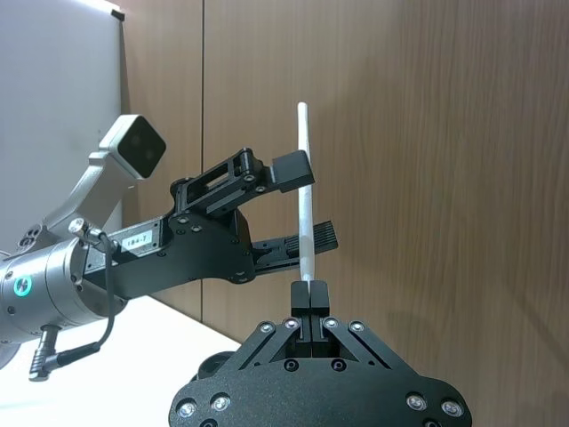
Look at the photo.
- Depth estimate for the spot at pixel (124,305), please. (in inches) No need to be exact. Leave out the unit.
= 9
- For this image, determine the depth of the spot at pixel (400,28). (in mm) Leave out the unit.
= 369
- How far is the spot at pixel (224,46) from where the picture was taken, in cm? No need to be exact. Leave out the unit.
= 56
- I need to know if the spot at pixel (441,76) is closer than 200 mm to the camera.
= no
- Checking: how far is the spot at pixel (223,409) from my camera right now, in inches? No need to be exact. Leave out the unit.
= 4
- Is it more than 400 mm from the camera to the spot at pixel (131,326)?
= yes
